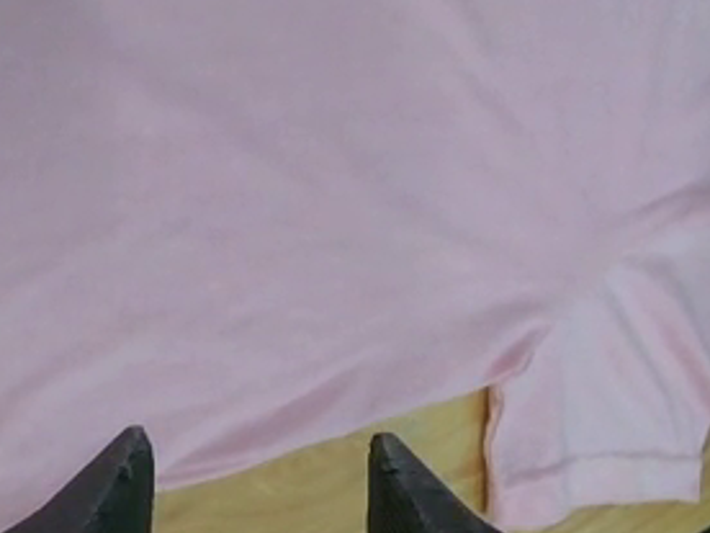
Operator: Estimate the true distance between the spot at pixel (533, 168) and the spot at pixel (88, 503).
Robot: 29.2 centimeters
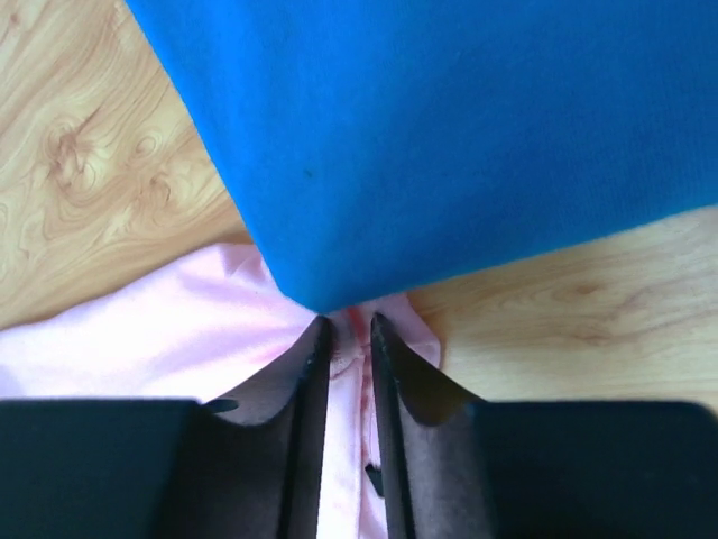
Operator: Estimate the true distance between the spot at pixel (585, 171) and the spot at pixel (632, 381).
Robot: 6.6 centimeters
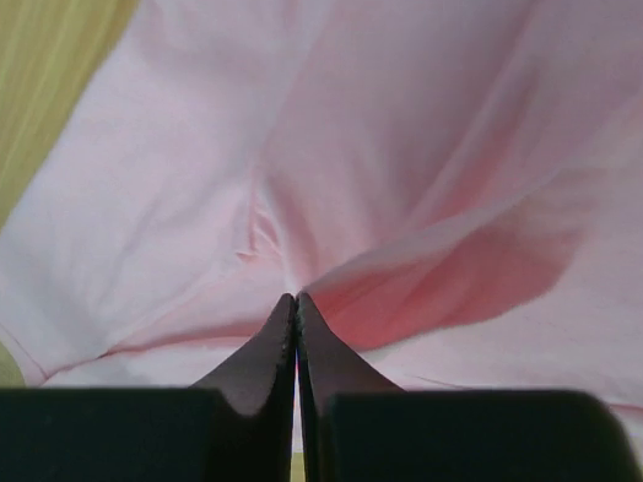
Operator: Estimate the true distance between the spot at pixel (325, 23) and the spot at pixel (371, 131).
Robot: 3.7 centimeters
